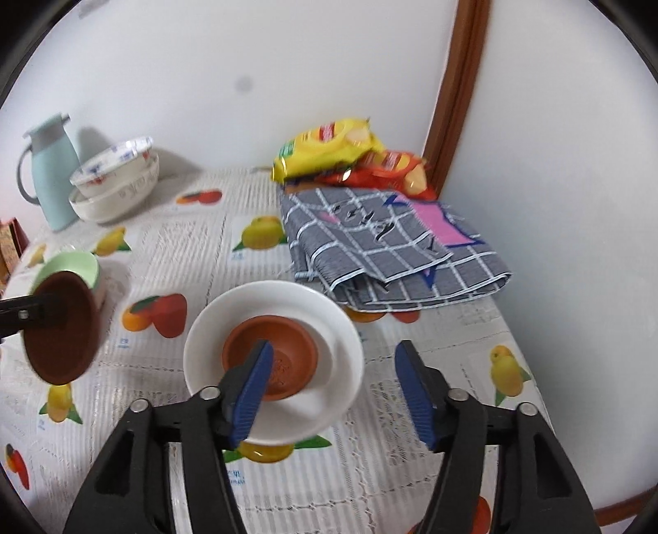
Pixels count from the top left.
From the camera's point of view, is the folded checked cloth located at [395, 251] or the spot at [340, 313] farther away?
Answer: I think the folded checked cloth located at [395, 251].
From the camera's point of view, is the spot at [429, 259] or the spot at [167, 169] farther away?
Answer: I think the spot at [167, 169].
From the camera's point of view, is the spot at [528, 227] or the white bowl located at [333, 329] farther away?
Answer: I think the spot at [528, 227].
From the camera's point of view, is the spot at [534, 402] or the spot at [443, 88] farther away?
Answer: I think the spot at [443, 88].
How far away does the spot at [312, 356] sit from the point where this was shot?
Answer: I'd estimate 0.180 metres.
How far is the spot at [340, 313] located from the spot at [443, 88]?
Answer: Around 0.561 metres, point to point.
